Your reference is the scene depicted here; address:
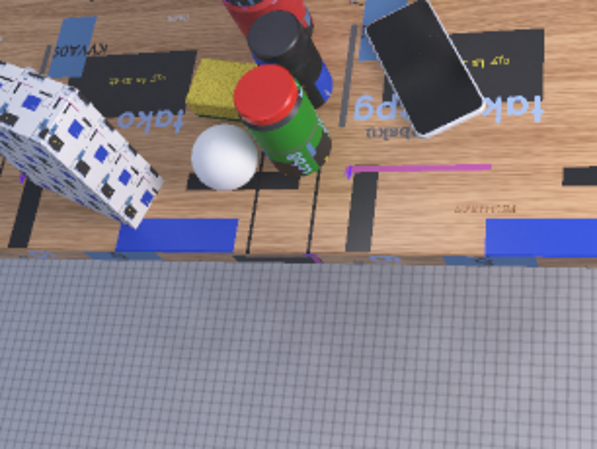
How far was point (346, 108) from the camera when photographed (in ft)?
3.593

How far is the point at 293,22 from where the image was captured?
3.326ft

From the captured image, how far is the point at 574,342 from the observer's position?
1.799m

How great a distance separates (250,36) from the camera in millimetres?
1023

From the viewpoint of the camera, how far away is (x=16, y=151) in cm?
104.4

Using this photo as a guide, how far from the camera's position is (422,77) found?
1.072 m

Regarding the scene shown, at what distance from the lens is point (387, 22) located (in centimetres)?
111.3
